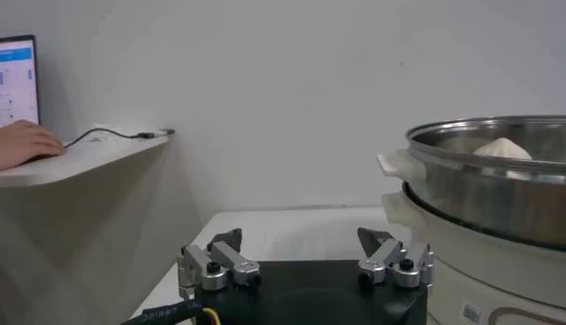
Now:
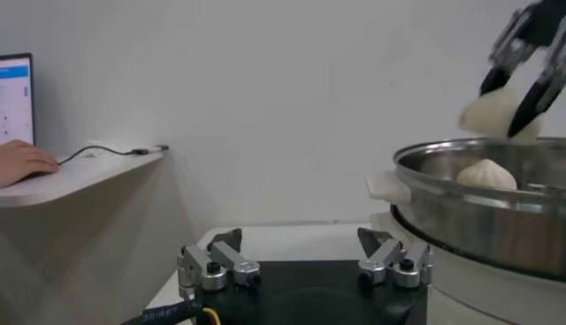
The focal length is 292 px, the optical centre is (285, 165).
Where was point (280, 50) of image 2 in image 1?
[287, 30]
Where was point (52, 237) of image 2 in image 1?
[60, 221]
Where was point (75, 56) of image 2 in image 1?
[78, 38]
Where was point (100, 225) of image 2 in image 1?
[107, 210]
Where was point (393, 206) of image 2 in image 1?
[405, 184]
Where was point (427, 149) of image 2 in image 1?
[441, 129]
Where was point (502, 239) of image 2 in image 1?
[523, 213]
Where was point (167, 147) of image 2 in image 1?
[173, 132]
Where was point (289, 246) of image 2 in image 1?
[296, 230]
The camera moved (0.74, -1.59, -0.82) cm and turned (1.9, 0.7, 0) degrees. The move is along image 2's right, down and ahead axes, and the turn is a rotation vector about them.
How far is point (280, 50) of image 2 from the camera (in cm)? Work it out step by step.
Match in image 1: (287, 30)
Lens distortion: small
Without the rotation = (287, 30) rotated by (-1.9, -0.7, 0) degrees = (283, 42)
Disparity in y = 42 - 50 = -8 px, too small to triangulate
Depth ≈ 65.2 cm
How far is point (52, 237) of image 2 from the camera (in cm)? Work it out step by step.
Match in image 1: (60, 221)
Lens distortion: small
Without the rotation = (60, 221) rotated by (-1.9, -0.7, 0) degrees = (53, 232)
Disparity in y = 232 - 237 = -5 px, too small to triangulate
Depth ≈ 82.8 cm
